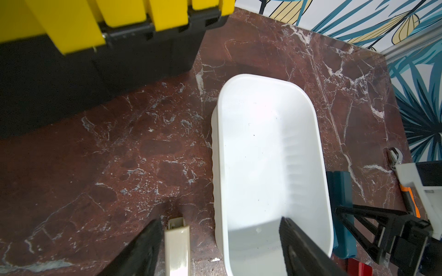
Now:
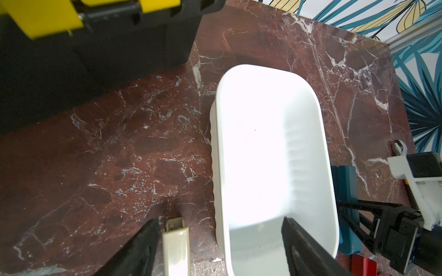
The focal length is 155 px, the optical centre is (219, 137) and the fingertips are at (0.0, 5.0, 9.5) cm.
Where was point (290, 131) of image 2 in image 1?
[287, 137]
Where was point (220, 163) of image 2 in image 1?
[221, 166]
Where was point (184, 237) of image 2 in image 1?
[185, 235]
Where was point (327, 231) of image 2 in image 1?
[323, 234]
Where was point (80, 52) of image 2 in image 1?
[97, 63]
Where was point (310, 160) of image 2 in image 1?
[306, 165]
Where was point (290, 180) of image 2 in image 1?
[286, 184]
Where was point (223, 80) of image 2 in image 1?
[224, 88]
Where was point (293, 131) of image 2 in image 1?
[290, 137]
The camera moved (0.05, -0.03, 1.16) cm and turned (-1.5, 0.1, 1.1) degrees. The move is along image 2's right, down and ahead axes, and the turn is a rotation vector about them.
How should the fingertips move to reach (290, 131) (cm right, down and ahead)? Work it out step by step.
In image 1: (287, 137)
Lens distortion: small
With the camera's turn undone = (287, 137) rotated by (1.5, -0.1, -1.1) degrees = (287, 132)
Shift in x = 287 − 290 = -3 px, too small to triangulate
Estimated depth ≈ 26.7 cm
Right of the camera ≈ 12.3 cm
Down from the camera ≈ -0.9 cm
From the fingertips = (right, down, depth) − fingertips = (12.3, -0.9, 26.7) − (0.0, 5.0, 9.5) = (12.3, -5.9, 17.2) cm
Between the fingers? no
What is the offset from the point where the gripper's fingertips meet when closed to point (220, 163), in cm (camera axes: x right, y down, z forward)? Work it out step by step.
In image 1: (221, 166)
Lens distortion: small
With the camera's turn undone = (221, 166) rotated by (1.5, -0.1, -1.1) degrees = (221, 162)
Shift in x = 221 − 220 = 1 px, too small to triangulate
Estimated depth ≈ 15.9 cm
Right of the camera ≈ 0.1 cm
Down from the camera ≈ 2.5 cm
From the fingertips = (right, down, depth) − fingertips = (0.1, 2.5, 15.9) − (0.0, 5.0, 9.5) = (0.1, -2.5, 6.4) cm
Between the fingers? no
